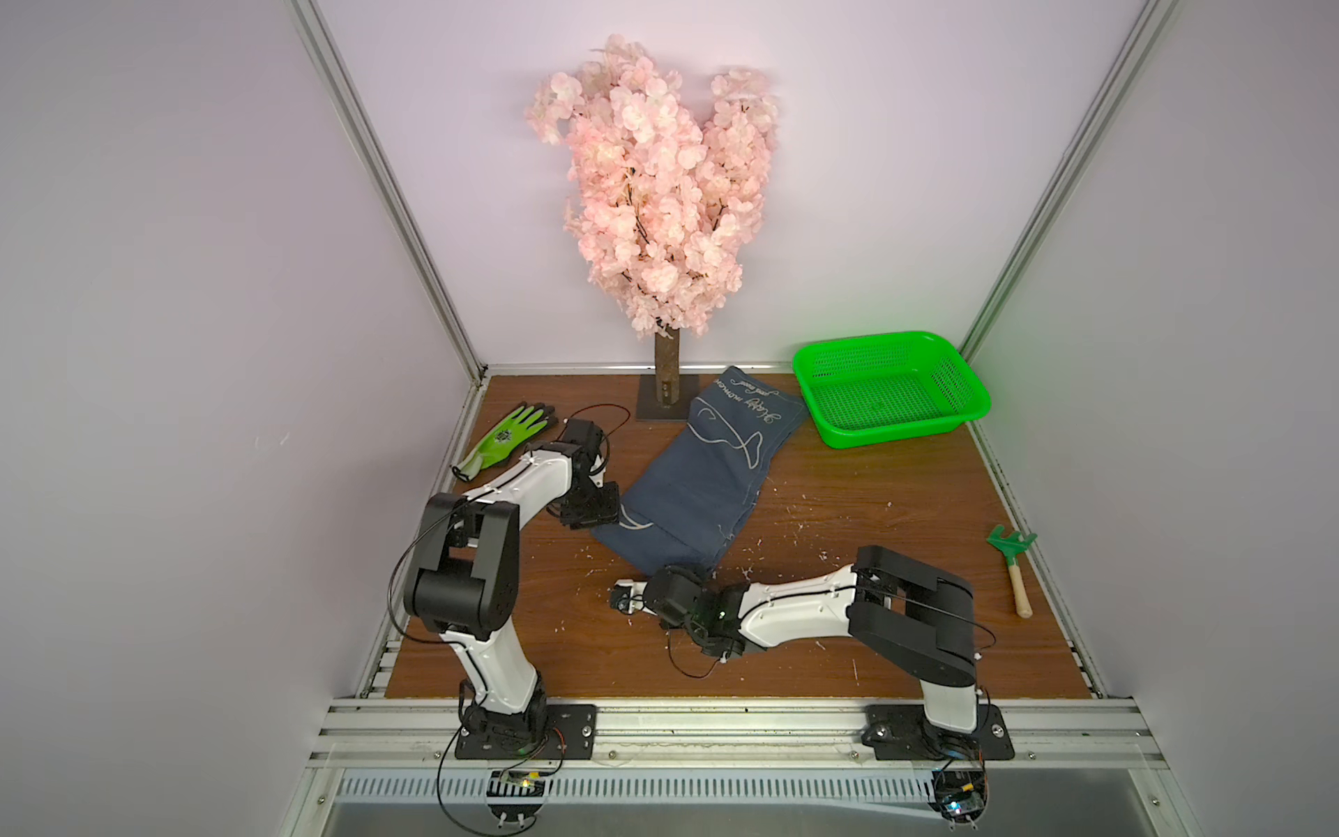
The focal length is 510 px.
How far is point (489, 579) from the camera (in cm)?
48.6
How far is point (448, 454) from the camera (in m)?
1.147
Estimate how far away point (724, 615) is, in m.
0.651
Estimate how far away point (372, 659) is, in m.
0.873
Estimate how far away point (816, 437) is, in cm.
109.4
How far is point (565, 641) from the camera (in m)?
0.839
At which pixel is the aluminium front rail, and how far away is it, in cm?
(814, 736), 76.0 cm
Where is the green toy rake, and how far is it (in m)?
(1005, 541), 0.940 m
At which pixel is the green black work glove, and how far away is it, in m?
(519, 425), 1.115 m
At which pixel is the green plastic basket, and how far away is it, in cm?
(884, 388), 119.0 cm
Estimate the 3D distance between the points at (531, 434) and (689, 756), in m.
0.672
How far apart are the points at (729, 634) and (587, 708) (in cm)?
30.7
